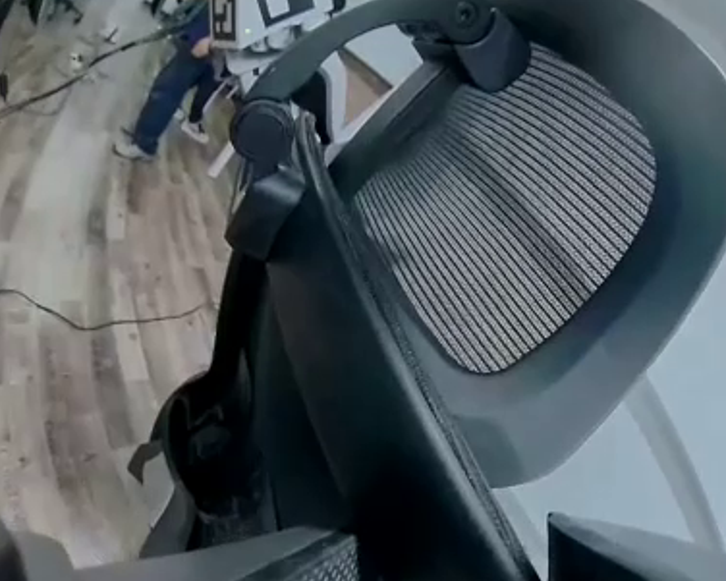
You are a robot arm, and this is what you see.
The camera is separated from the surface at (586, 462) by 993 mm.
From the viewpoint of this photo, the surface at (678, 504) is 636 mm away.
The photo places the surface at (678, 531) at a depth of 578 mm.
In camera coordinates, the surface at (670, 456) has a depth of 742 mm.
